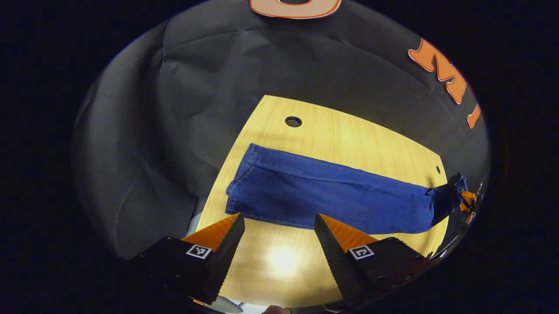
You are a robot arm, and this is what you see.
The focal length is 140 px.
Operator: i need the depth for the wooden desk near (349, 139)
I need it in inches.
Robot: approximately 13.4in
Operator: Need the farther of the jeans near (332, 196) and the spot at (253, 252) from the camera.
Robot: the jeans near (332, 196)
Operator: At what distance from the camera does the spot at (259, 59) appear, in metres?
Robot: approximately 0.317m
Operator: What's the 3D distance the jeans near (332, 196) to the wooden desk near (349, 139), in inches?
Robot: approximately 7.6in
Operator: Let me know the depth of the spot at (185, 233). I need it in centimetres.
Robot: approximately 71.1cm
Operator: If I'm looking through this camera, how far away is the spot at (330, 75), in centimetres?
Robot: approximately 33.3cm
